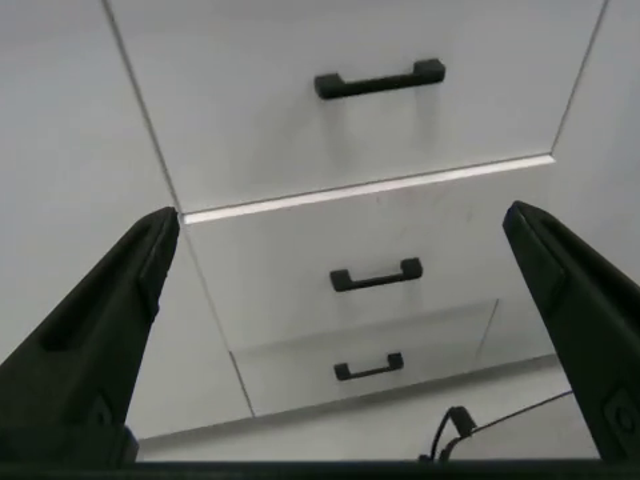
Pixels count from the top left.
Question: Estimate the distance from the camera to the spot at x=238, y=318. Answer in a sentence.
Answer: The spot at x=238, y=318 sits about 49.7 centimetres away.

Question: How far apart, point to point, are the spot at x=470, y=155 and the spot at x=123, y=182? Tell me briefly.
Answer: Estimated: 31.9 centimetres.

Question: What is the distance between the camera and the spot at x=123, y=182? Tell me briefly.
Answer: Roughly 36.2 centimetres.

